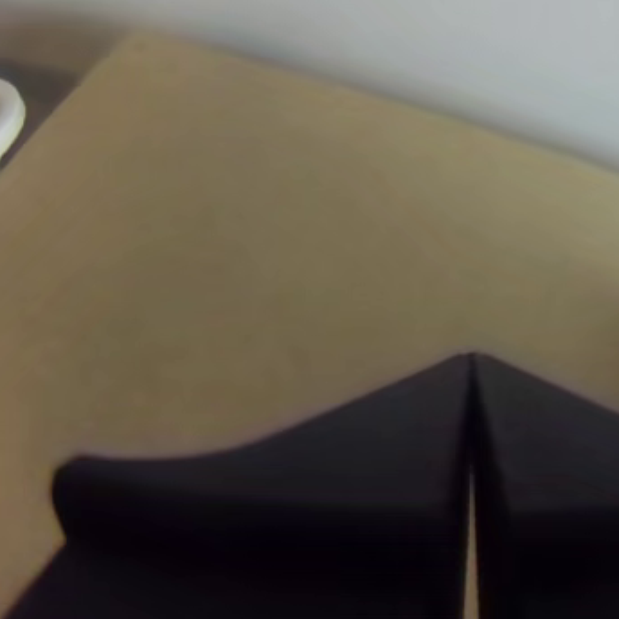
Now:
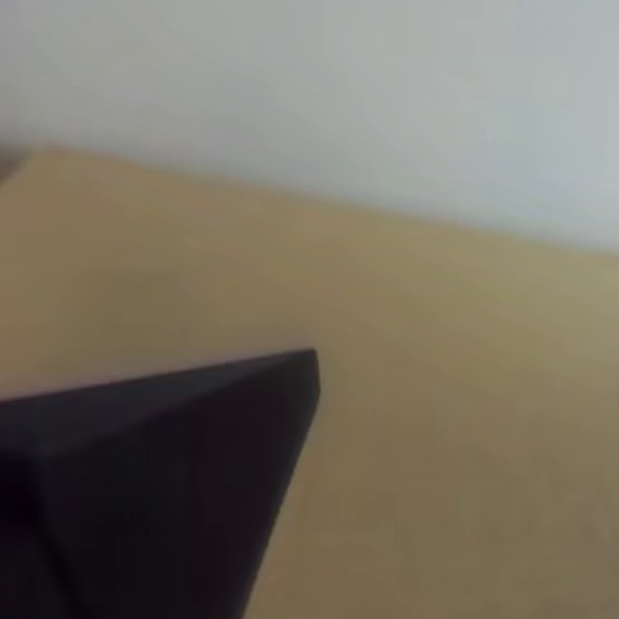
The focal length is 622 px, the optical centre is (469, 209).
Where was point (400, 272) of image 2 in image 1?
[482, 211]
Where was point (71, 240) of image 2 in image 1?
[148, 158]
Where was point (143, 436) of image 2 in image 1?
on the gripper
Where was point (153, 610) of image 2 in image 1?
on the gripper
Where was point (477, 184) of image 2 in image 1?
[578, 101]
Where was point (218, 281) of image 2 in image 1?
[295, 214]
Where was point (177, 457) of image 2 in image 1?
on the gripper
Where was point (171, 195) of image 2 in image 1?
[257, 100]
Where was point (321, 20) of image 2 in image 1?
out of view
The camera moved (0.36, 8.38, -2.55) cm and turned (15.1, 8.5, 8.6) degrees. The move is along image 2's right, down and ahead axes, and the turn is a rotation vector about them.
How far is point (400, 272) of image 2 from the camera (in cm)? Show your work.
Same point in image 1: (482, 211)
Lens distortion: small
With the camera's turn undone = (482, 211) rotated by (-15.1, -8.5, -8.6) degrees = (401, 384)
Parallax in y = 384 − 272 = 112 px
Pixels from centre = 384 − 209 = 175 px
Depth = (focal length × move down − pixels from centre × move ahead) ÷ parallax = (622 × 8.38 − 175 × (-2.55)) ÷ 112 = (5212.36 − (-446.25)) ÷ 112 = 5658.61 ÷ 112 = 50.5 cm
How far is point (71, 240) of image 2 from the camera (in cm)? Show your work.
Same point in image 1: (148, 158)
Lens distortion: too large to triangulate
Depth by eye ≈ 39.3 cm
